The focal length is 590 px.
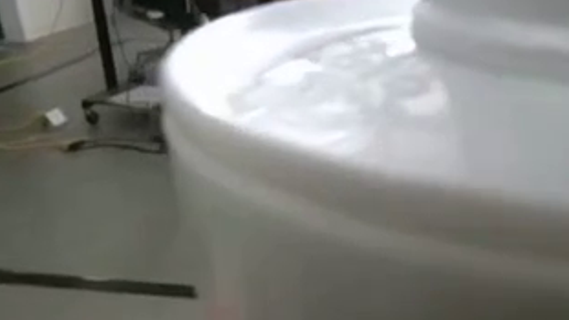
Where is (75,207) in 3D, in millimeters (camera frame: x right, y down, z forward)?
(-829, 203, 2591)

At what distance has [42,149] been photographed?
10.465 ft

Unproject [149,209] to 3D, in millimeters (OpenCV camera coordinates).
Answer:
(-537, 209, 2553)

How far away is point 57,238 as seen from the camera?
7.709ft

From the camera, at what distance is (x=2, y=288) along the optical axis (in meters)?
2.059

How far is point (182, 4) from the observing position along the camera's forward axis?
3196mm

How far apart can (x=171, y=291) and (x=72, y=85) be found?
98.92 inches

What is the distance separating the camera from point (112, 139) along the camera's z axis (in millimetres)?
3237

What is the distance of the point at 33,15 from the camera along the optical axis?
487.0 centimetres

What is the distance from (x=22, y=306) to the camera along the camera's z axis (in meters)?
1.953

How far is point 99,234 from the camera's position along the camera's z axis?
7.769 feet
